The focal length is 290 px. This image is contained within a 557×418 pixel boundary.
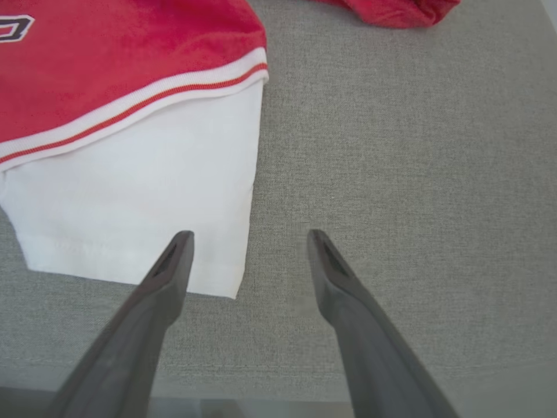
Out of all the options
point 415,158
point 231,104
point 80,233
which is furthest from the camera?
point 415,158

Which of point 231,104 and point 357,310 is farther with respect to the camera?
point 231,104

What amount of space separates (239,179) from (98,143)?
78 mm

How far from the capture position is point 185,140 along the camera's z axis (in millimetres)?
149

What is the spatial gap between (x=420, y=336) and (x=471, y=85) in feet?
0.54

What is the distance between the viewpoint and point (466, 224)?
0.562 ft

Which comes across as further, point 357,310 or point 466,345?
point 466,345

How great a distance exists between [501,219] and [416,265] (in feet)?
0.20

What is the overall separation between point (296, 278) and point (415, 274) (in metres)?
0.07

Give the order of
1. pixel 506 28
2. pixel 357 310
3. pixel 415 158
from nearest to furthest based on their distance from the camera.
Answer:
1. pixel 357 310
2. pixel 415 158
3. pixel 506 28

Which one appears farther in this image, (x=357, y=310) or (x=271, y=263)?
(x=271, y=263)

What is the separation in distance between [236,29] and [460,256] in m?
0.18

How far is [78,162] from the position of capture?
139mm

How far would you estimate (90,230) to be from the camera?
131mm

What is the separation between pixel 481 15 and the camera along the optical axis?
0.702 ft

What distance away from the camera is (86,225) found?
0.430 feet

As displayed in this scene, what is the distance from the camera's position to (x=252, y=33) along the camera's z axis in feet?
0.47

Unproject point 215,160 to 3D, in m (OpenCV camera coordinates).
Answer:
(-0.033, -0.026, 0.149)

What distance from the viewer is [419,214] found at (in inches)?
6.61

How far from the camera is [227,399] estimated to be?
16.1 cm

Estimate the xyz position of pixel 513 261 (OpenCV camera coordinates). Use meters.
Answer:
(0.138, 0.031, 0.173)

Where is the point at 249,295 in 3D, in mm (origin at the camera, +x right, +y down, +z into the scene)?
(-16, 47, 153)

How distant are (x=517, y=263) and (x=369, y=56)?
0.505 ft
